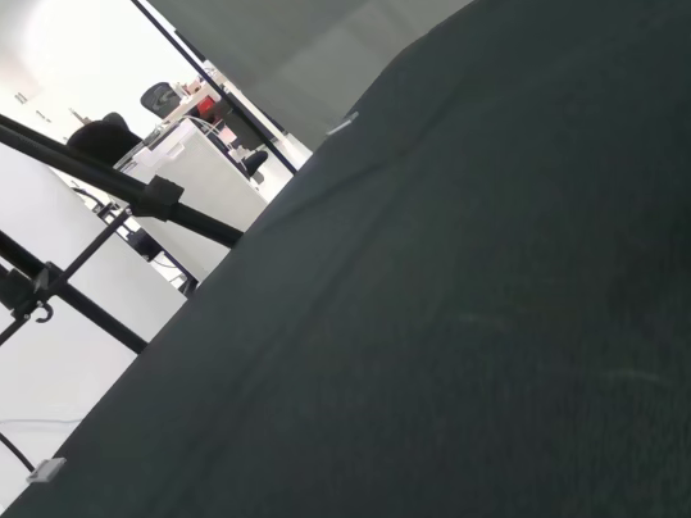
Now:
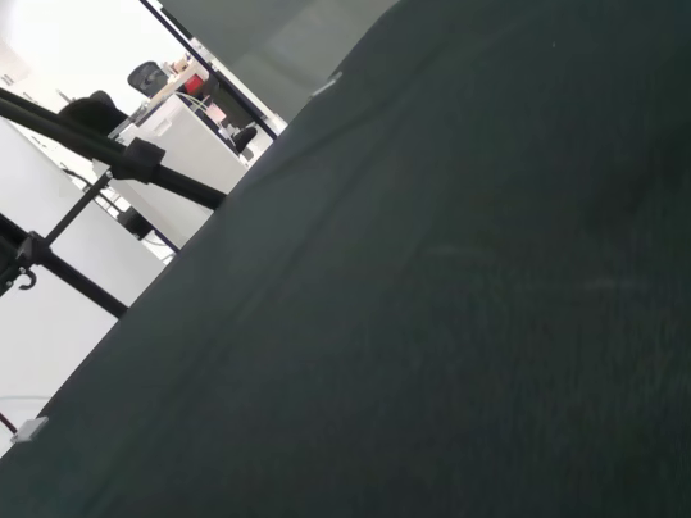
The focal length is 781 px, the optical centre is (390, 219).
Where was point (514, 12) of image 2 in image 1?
[531, 67]
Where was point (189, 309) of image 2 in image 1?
[206, 355]
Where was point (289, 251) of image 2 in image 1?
[307, 303]
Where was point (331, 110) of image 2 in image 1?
[347, 153]
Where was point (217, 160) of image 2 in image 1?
[228, 184]
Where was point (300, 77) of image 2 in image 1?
[312, 104]
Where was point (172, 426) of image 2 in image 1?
[192, 481]
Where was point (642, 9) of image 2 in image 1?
[660, 80]
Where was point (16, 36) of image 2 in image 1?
[30, 56]
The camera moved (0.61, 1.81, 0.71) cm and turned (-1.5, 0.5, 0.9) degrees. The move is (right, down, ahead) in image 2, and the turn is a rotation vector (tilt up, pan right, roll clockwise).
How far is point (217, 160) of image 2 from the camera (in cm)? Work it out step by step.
Same point in image 1: (228, 184)
Lens distortion: small
Without the rotation = (228, 184) rotated by (1.5, -0.5, -0.9) degrees = (220, 166)
Shift in y = 166 - 160 = 6 px, too small to triangulate
Estimated depth ≈ 279.4 cm
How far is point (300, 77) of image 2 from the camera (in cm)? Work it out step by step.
Same point in image 1: (312, 104)
Lens distortion: small
Without the rotation = (312, 104) rotated by (1.5, -0.5, -0.9) degrees = (303, 84)
Shift in y = 84 - 77 = 7 px, too small to triangulate
Estimated depth ≈ 232.8 cm
